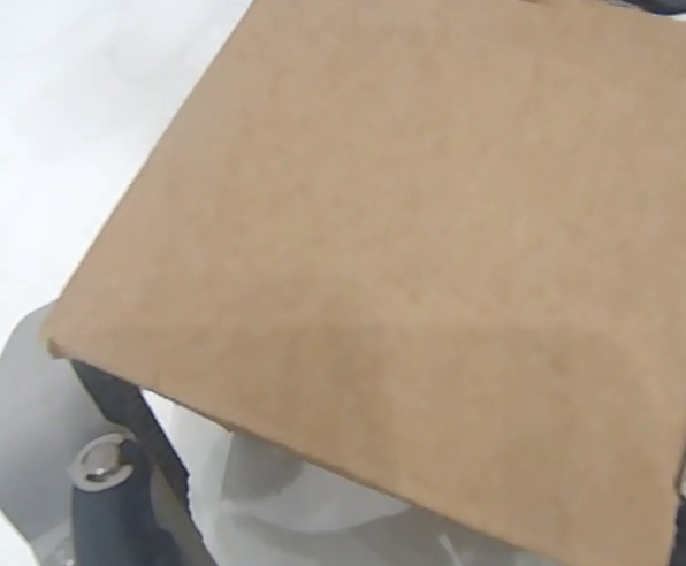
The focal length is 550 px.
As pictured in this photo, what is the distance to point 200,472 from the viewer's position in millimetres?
142

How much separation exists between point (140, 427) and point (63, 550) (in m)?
0.021

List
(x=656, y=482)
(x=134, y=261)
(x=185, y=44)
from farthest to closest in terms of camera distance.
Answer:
1. (x=185, y=44)
2. (x=134, y=261)
3. (x=656, y=482)

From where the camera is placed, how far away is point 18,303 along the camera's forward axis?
169mm

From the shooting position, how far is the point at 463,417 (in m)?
0.064

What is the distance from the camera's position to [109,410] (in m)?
0.089

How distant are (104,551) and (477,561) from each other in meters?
0.088

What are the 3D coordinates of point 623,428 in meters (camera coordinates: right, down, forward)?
(0.033, 0.017, 0.061)

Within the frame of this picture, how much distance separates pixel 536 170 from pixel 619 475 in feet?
0.137

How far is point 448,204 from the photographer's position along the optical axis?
75mm

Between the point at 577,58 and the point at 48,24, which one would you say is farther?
the point at 48,24

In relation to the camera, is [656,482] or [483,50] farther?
[483,50]

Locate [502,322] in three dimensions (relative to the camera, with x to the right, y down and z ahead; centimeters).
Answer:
(2.0, 0.5, 6.8)

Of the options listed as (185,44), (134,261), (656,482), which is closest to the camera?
(656,482)

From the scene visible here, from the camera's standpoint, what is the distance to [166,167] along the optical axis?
8.4 cm

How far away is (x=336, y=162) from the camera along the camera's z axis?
0.080 m

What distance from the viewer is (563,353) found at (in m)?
0.065

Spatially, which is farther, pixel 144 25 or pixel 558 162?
pixel 144 25

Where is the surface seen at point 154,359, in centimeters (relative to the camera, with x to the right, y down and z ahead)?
(-2.4, 1.0, 7.4)

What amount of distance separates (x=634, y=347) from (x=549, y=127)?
3.4 cm

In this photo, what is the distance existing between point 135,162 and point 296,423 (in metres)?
0.141

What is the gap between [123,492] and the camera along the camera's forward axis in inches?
3.02

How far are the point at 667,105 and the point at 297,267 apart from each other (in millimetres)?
60
